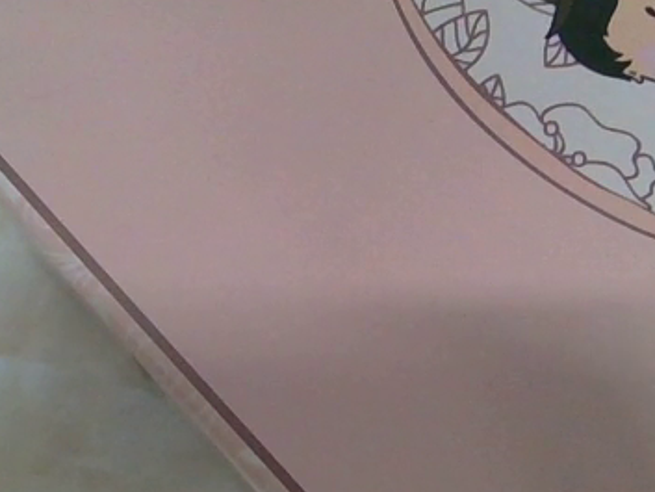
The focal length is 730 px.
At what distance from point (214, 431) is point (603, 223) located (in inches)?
2.53

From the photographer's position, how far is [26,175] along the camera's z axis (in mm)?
99

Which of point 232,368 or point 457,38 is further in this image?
point 457,38

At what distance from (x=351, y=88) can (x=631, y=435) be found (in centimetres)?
6.3

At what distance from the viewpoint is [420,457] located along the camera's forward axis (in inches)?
3.73

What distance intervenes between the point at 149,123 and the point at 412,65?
0.135 ft

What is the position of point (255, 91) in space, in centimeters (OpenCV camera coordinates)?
(-1.1, -2.3, 10.9)

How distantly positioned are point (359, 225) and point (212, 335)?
0.085 feet

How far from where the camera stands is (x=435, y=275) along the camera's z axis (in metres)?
0.104

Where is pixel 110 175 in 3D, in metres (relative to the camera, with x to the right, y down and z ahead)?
(-0.030, -0.010, 0.101)

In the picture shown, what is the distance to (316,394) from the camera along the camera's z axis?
9.5cm

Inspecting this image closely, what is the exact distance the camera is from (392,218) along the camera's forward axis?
105 mm

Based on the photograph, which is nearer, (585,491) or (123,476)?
(585,491)

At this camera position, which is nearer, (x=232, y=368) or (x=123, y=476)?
(x=232, y=368)

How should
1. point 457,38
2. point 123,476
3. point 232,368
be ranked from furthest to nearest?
point 123,476 > point 457,38 > point 232,368

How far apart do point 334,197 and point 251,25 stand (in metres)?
0.030

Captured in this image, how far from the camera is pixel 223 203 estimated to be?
0.102 m

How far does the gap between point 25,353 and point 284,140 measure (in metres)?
0.104

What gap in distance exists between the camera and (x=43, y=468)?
16.5 centimetres

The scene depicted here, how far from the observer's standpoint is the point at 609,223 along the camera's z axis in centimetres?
11.1

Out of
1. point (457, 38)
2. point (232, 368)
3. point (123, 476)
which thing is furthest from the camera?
point (123, 476)

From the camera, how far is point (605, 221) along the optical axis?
11.1cm

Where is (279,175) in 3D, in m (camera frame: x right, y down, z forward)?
(-0.007, -0.010, 0.105)
